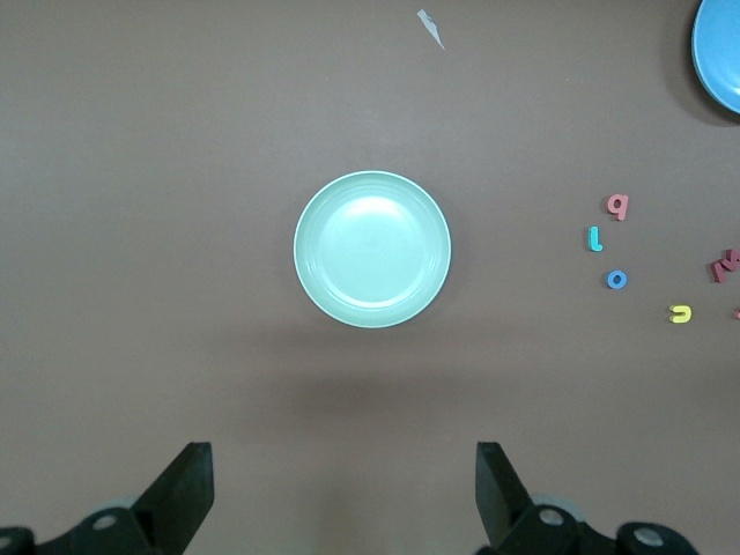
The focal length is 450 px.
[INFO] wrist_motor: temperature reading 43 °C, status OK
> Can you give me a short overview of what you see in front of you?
A pale green plate sits in the middle of a plain grey-brown surface, with several small colourful letter-shaped pieces off to the right. Part of a blue dish shows at the top right corner, and a small pale scrap lies near the top edge. Two dark gripper fingers reach in from the bottom.
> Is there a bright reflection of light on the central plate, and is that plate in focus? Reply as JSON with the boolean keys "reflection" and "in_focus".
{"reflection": true, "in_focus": true}
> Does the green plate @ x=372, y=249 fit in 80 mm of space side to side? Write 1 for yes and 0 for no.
0
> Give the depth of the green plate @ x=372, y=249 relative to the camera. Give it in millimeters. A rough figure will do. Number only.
580
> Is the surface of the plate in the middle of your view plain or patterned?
Plain, with no pattern
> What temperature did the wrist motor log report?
43 °C
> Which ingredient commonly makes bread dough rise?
Yeast
